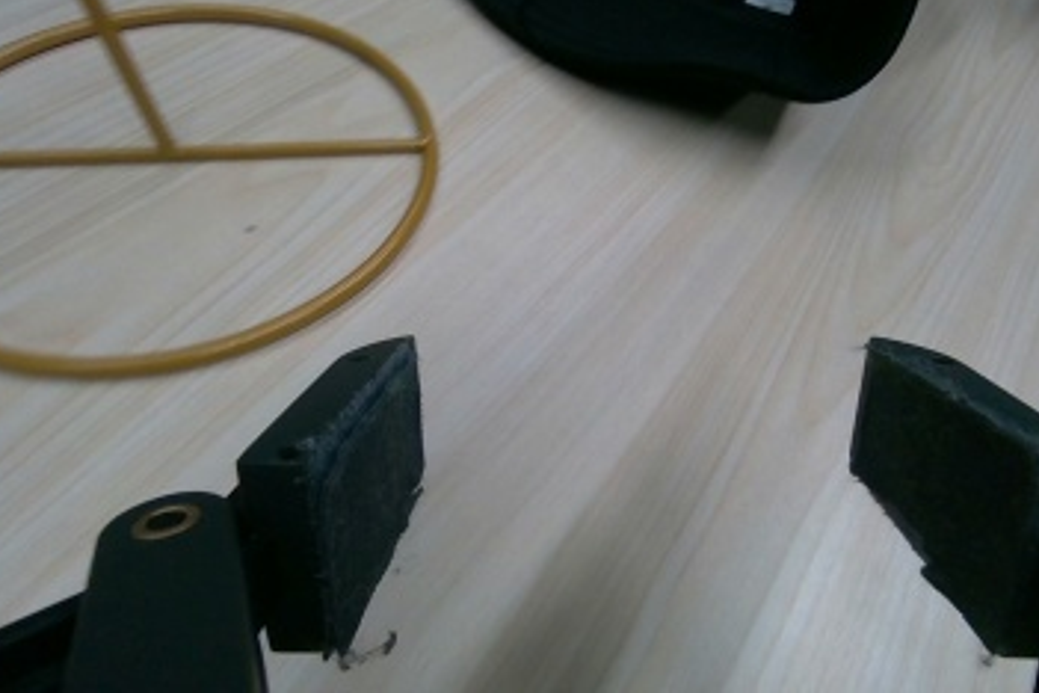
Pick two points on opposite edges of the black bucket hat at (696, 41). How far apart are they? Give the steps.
Physical size ≈ 13.5 cm
Edges: (522, 41), (898, 41)
Size in the image = 898 − 522 = 376 px
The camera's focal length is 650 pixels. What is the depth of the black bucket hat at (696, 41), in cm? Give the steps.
Distance = focal length × physical size ÷ size in the image = 650 × 13.5 ÷ 376 = 23.3 cm
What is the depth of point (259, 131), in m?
0.21
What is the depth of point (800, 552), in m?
0.16
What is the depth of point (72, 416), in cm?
15.2
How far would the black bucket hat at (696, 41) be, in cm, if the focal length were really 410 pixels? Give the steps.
Distance = focal length × physical size ÷ size in the image = 410 × 13.5 ÷ 376 = 14.7 cm
